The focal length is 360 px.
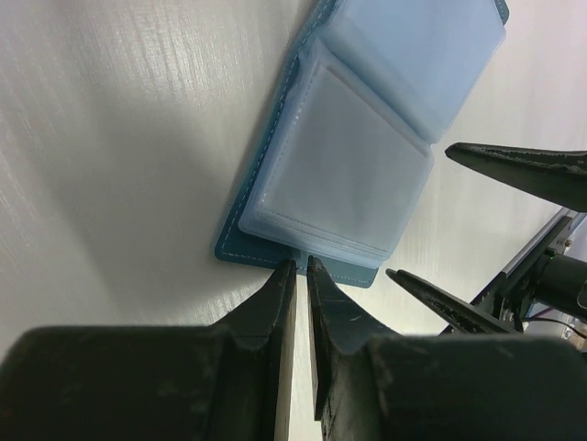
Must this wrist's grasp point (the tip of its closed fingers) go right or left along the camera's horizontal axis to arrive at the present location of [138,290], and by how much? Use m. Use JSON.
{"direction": "left", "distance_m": 0.051}

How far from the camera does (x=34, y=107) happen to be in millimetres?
82

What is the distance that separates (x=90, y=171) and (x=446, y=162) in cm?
19.0

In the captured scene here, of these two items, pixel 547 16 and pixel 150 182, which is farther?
pixel 547 16

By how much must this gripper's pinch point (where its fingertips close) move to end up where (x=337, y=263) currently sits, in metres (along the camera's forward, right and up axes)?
(0.016, 0.017, 0.000)

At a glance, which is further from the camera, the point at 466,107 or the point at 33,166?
the point at 466,107

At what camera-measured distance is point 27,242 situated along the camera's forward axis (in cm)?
8.9

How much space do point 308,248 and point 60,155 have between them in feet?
0.30

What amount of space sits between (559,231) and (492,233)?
0.20 metres

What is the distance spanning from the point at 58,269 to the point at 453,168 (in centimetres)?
21.1

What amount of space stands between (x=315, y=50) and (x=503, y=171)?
0.285 ft

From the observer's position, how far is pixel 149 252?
0.11 metres

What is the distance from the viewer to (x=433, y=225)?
9.04 inches

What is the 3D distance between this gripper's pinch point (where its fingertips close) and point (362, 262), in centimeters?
3.8

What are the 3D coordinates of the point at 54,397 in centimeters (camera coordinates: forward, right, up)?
(3.1, -2.1, -1.5)

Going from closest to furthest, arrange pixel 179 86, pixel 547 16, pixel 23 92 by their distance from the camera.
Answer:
1. pixel 23 92
2. pixel 179 86
3. pixel 547 16

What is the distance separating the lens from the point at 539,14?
23.4 cm

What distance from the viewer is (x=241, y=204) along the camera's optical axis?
126 mm

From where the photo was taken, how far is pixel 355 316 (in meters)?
0.09

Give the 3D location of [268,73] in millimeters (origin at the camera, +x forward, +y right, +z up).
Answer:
(118, -10, 49)

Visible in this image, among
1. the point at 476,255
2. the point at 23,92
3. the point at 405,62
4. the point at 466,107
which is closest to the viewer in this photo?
the point at 23,92

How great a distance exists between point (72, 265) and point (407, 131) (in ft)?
0.45

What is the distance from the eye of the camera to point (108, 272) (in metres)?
0.10

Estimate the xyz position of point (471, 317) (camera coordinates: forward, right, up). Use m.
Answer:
(0.130, 0.063, -0.035)

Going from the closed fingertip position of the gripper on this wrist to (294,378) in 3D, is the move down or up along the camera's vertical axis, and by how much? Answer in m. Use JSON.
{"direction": "down", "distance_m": 0.061}

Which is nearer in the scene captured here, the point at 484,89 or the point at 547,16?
the point at 484,89

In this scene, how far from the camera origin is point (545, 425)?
29 mm
